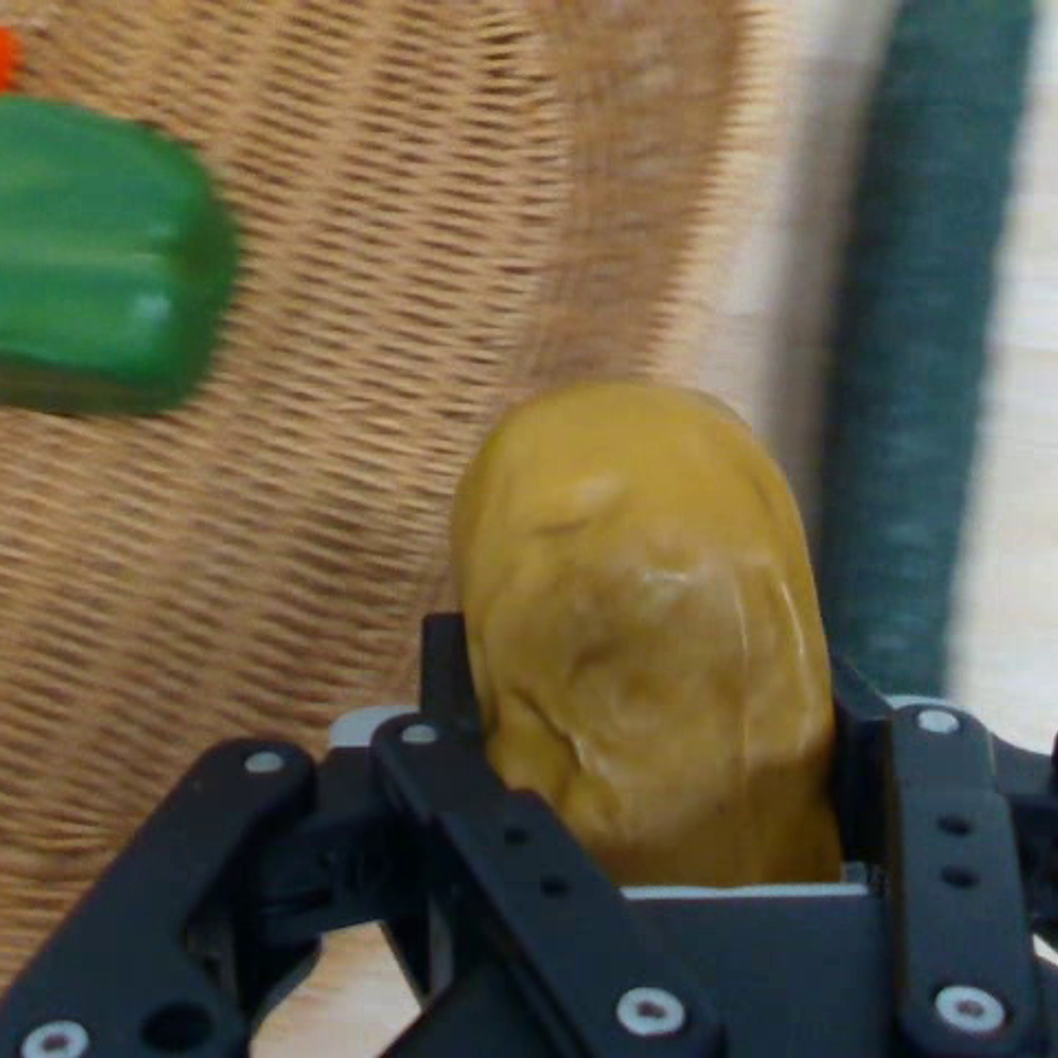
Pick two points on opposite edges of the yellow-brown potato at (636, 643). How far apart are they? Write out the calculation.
Physical span ≈ 4.3 cm
Edge pixels: (473, 673), (818, 611)
Span in pixels = √((818 − 473)² + (673 − 611)²) = 351 px
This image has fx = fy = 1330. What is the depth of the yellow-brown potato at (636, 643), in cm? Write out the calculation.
Distance from the camera = focal length × physical span / span in pixels = 1330 × 4.3 / 351 = 16.3 cm
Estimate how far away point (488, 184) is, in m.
0.356
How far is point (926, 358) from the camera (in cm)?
30.4
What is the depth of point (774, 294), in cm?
34.2
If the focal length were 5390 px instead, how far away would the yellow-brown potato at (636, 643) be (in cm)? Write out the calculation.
Distance from the camera = focal length × physical span / span in pixels = 5390 × 4.3 / 351 = 66.0 cm
